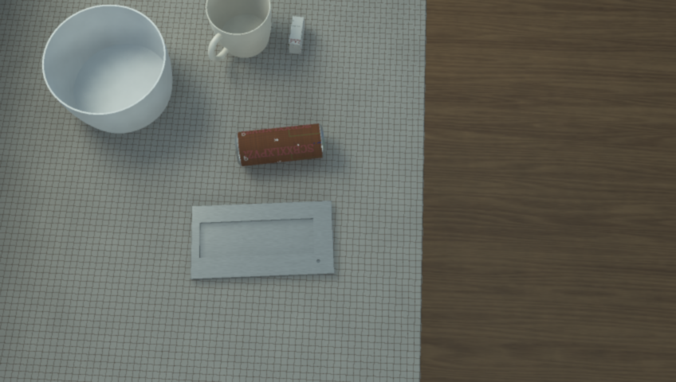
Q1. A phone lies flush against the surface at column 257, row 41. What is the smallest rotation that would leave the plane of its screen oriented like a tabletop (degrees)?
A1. about 85 deg

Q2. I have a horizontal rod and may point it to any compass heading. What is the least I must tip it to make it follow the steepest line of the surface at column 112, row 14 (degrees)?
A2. about 88 deg

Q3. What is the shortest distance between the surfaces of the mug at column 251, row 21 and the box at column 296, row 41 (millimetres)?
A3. about 31 millimetres

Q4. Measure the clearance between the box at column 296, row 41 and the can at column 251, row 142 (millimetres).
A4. about 138 millimetres

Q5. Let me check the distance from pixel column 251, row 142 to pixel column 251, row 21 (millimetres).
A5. about 240 millimetres

